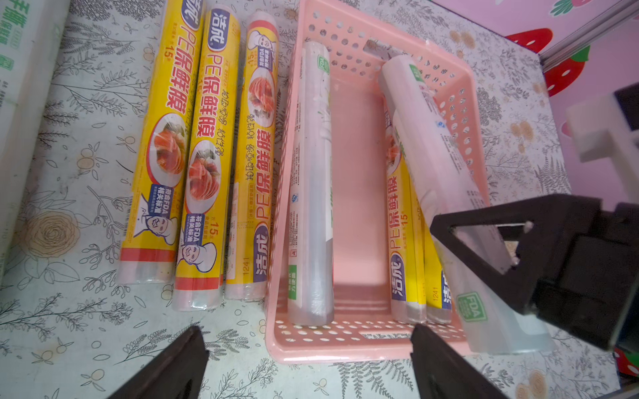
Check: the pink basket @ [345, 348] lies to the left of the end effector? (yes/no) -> no
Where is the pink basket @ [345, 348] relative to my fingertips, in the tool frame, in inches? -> The TCP reaches the pink basket @ [345, 348] after a tool-frame translation of 1.0 inches to the right, 3.4 inches down and 1.9 inches forward.
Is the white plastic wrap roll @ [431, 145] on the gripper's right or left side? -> With the gripper as reference, the white plastic wrap roll @ [431, 145] sits to the right.
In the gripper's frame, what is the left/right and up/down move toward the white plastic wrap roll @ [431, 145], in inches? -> To line the gripper up with the white plastic wrap roll @ [431, 145] in its own frame, it should move 4.6 inches to the right and 1.6 inches up.
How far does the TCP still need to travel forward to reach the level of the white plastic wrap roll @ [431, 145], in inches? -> The remaining forward travel before the fingers are even with the white plastic wrap roll @ [431, 145] is 6.2 inches.
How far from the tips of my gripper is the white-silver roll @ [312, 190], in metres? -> Measured at the fingertips, my distance to the white-silver roll @ [312, 190] is 0.153 metres.
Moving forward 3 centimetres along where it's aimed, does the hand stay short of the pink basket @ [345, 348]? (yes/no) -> yes
